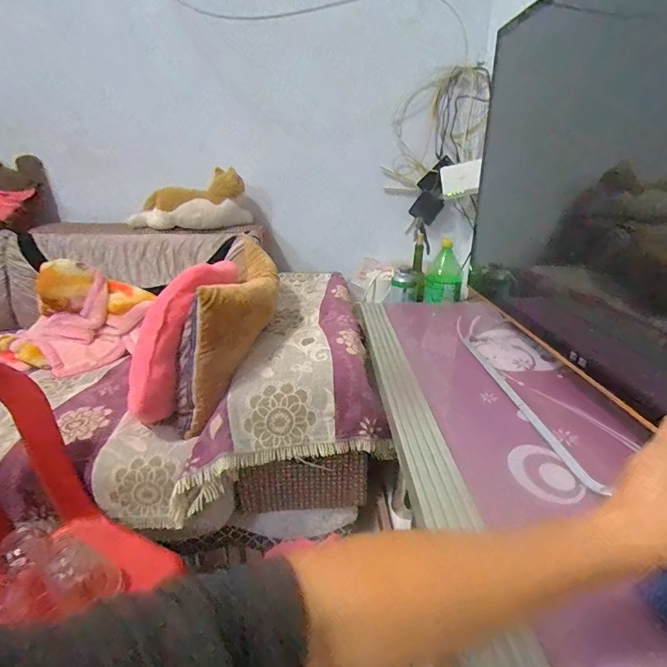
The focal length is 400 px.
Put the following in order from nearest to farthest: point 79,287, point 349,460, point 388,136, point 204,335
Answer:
point 204,335, point 349,460, point 79,287, point 388,136

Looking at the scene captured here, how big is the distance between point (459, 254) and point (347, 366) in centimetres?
93.1

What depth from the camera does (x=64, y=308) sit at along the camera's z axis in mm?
1130

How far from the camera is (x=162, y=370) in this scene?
0.732m

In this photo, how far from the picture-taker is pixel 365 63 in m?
1.288

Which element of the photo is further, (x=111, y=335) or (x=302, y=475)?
(x=111, y=335)

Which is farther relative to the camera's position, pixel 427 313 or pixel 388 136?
pixel 388 136

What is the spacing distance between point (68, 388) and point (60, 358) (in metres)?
0.146

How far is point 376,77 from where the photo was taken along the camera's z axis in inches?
51.66

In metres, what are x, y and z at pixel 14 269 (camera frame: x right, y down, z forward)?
(-0.974, -0.196, 1.218)

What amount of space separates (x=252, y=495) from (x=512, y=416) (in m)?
0.508

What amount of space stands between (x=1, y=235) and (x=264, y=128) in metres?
0.862

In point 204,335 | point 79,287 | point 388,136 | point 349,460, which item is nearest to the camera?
point 204,335

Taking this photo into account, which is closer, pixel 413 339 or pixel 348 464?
pixel 348 464

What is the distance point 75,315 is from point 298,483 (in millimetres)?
824

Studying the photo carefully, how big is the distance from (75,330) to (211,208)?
540 millimetres

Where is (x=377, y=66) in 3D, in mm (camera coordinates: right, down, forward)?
(143, -868, 1295)

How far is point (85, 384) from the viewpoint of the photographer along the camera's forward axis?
3.408 feet

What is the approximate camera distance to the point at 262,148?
4.422ft

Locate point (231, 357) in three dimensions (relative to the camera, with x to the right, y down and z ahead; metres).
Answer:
(-0.195, 0.046, 0.766)

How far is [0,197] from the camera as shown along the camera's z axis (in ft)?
3.980

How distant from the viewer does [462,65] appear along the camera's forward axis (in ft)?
4.289

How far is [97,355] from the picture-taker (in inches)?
44.22
